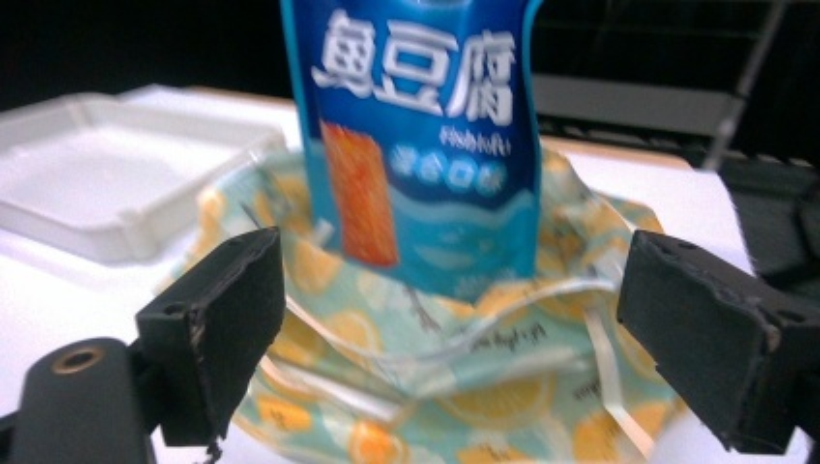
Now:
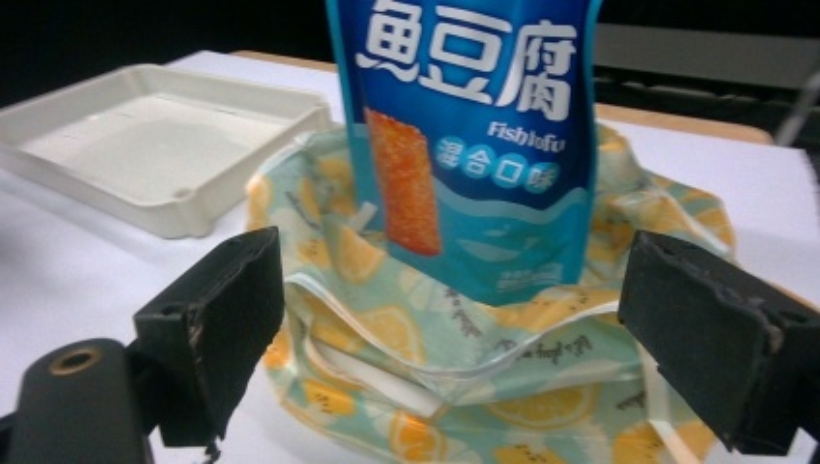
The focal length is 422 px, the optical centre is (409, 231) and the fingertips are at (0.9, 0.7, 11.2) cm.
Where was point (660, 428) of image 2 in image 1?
[617, 415]
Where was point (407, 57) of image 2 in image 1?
[362, 72]
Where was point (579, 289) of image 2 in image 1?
[531, 280]
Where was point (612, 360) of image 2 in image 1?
[566, 347]
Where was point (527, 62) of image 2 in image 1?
[472, 72]
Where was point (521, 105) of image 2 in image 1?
[470, 114]
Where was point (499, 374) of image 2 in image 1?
[459, 360]
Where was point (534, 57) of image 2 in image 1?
[479, 66]
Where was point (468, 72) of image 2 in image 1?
[420, 85]
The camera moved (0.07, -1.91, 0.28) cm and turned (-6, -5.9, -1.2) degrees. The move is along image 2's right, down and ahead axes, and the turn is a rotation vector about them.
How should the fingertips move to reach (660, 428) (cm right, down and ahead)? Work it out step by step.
In image 1: (617, 415)
Lens distortion: small
Corrected for the turn = (617, 415) rotated by (6, 5.9, 1.2) degrees = (660, 378)
Disparity in y = 378 − 428 = -50 px
Pixels from centre = 378 − 231 = 147 px
Depth = (focal length × move down − pixels from centre × move ahead) / disparity = (422 × (-1.91) − 147 × 0.28) / (-50) = (-806.02 − 41.16) / (-50) = -847.18 / (-50) = 16.9 cm
Right of the camera ≈ 10.2 cm
Down from the camera ≈ 8.0 cm
From the fingertips = (right, down, depth) − fingertips = (10.2, 8.0, 16.9) − (0.9, 0.7, 11.2) = (9.3, 7.3, 5.7) cm
Would closing now pinch that exact spot? no
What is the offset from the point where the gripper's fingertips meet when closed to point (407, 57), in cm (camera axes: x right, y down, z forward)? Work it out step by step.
In image 1: (362, 72)
Lens distortion: small
Corrected for the turn = (362, 72) rotated by (6, 5.9, 1.2) degrees = (408, 20)
Disparity in y = 20 − 57 = -37 px
Pixels from centre = 20 − 231 = -211 px
Depth = (focal length × move down − pixels from centre × move ahead) / disparity = (422 × (-1.91) − (-211) × 0.28) / (-37) = (-806.02 − (-59.08)) / (-37) = -746.94 / (-37) = 20.2 cm
Right of the camera = (x − centre x) × depth / focal length = (407 − 409) × 20.2 / 422 = -0.1 cm
Down from the camera = (y − centre y) × depth / focal length = (57 − 231) × 20.2 / 422 = -8.3 cm
From the fingertips = (right, down, depth) − fingertips = (-0.1, -8.3, 20.2) − (0.9, 0.7, 11.2) = (-1.0, -9.0, 9.0) cm
Would closing now pinch that exact spot? no
